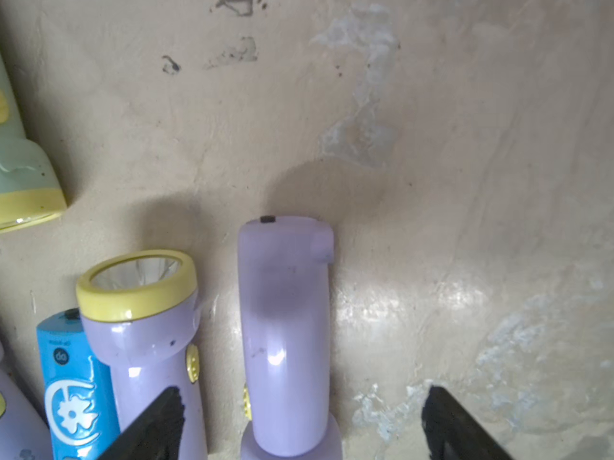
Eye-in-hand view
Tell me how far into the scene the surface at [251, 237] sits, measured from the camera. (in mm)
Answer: Somewhere near 121 millimeters.
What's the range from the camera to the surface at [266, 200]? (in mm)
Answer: Roughly 146 millimeters.
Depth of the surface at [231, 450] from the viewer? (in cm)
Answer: It's roughly 18.4 centimeters from the lens.
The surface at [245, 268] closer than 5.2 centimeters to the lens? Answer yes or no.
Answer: no
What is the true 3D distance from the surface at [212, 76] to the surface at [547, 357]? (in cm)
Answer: ~18.5 centimeters
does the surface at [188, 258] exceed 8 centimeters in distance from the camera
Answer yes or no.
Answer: yes
